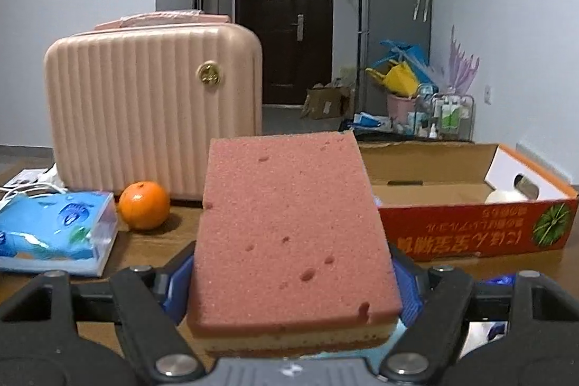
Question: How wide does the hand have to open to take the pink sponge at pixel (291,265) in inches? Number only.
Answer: 2.6

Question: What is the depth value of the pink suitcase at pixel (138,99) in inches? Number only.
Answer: 18.7

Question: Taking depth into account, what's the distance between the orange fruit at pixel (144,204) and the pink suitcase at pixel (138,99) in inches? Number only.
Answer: 5.3

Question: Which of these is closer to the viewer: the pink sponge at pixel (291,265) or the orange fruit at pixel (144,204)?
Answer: pink sponge

